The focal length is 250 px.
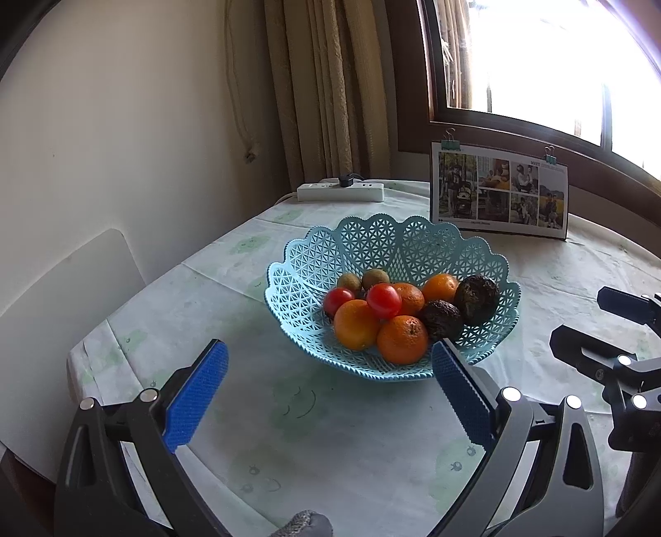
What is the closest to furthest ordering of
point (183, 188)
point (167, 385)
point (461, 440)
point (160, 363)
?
point (167, 385), point (461, 440), point (160, 363), point (183, 188)

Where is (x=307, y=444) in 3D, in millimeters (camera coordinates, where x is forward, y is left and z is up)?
(138, 13, -114)

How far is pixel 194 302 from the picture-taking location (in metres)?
0.27

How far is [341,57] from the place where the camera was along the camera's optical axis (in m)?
0.56

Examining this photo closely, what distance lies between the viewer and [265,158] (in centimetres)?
79.5

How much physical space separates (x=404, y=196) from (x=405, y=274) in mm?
298

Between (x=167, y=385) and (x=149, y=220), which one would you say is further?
(x=149, y=220)

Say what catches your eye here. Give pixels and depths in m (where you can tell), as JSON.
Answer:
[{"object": "window", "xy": [537, 58]}, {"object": "table", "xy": [372, 446], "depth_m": 0.133}, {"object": "light blue lattice basket", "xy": [383, 239], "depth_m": 0.293}, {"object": "curtain", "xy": [326, 91], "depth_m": 0.636}, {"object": "white power strip", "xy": [341, 192], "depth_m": 0.508}]

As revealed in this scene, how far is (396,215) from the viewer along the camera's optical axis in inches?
16.95

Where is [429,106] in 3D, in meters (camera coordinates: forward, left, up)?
(0.661, -0.332, 0.540)

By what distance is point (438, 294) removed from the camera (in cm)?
20.1

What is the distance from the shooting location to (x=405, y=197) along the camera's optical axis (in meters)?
0.51

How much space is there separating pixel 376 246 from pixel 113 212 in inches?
23.54

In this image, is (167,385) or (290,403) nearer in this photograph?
(167,385)

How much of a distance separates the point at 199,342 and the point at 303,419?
0.436 ft

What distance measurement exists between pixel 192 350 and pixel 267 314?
0.09 m

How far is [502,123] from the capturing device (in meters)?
0.62

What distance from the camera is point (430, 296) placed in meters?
0.21
